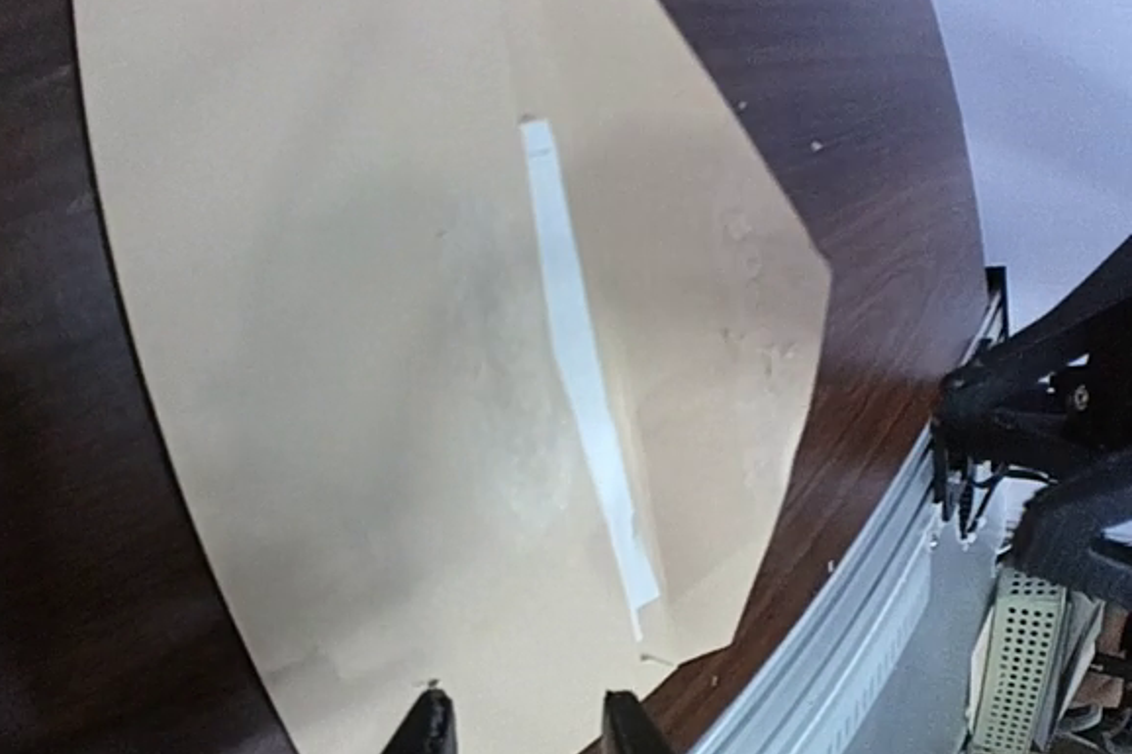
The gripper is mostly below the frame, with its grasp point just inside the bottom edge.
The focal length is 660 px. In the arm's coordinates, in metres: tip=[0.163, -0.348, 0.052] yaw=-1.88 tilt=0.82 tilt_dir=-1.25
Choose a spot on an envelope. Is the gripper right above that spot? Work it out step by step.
Envelope: pixel (472, 284)
Where the gripper would land: (392, 639)
Error right in the picture ≈ 0.019 m
Error up in the picture ≈ 0.073 m
Picture right, in the arm's axes = (cos(yaw), sin(yaw)) = (cos(-1.88), sin(-1.88)) = (-0.304, -0.953)
Picture up, in the arm's axes = (-sin(yaw), cos(yaw)) = (0.953, -0.304)
Move = error right × picture right + error up × picture up = 0.019 × (-0.304, -0.953) + 0.073 × (0.953, -0.304) = (0.064, -0.040) m
Target = tip + move = (0.163, -0.348) + (0.064, -0.040) = (0.227, -0.388) m
Distance to move = √(0.064² + (-0.040)²) = 0.075 m
Lined up (within 0.02 m)? 0.075 ≥ 0.02, so no
